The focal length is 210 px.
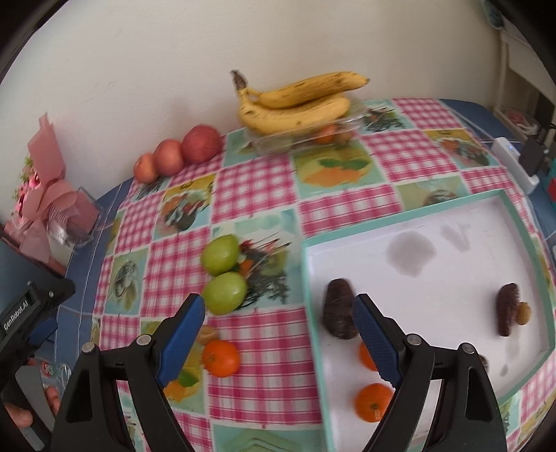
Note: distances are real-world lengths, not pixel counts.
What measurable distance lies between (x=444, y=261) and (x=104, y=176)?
77.8cm

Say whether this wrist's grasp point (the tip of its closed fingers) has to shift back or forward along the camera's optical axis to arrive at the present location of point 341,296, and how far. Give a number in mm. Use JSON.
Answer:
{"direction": "forward", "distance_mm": 43}

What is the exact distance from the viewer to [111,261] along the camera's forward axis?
330 mm

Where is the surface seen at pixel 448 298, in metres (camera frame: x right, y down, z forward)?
(0.171, 0.059, 0.156)

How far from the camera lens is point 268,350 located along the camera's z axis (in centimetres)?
19.1

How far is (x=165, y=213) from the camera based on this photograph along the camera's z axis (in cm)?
33.1

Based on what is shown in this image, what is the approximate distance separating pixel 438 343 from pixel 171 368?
0.699 feet

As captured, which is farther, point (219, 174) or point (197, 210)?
point (219, 174)

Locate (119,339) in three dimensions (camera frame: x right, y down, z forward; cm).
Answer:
(-24.9, 15.9, 24.0)

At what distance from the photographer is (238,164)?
1.138ft

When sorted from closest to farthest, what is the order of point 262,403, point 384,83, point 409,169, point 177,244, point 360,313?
point 360,313 < point 262,403 < point 409,169 < point 177,244 < point 384,83

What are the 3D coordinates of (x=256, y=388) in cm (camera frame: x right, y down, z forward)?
(-2.0, 14.7, 17.3)

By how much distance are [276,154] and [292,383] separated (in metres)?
0.310

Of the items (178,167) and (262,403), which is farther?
(178,167)

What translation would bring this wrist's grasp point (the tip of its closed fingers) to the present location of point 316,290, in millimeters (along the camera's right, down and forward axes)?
(37, 14, 74)

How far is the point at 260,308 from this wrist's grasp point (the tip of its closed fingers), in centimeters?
9.5

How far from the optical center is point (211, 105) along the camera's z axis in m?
0.364

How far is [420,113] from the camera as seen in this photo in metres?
0.297

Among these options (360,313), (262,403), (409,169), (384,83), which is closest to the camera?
(360,313)

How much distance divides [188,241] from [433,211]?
31.6cm

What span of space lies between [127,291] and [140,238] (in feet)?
0.322

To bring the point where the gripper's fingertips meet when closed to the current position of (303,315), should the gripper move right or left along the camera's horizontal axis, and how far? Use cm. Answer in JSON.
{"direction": "right", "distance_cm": 2.5}

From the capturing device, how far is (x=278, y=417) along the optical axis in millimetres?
151

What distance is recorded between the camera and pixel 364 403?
0.393 feet

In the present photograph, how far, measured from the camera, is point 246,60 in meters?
0.292

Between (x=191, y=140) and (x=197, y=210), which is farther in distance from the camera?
(x=191, y=140)

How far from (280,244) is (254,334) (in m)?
0.105
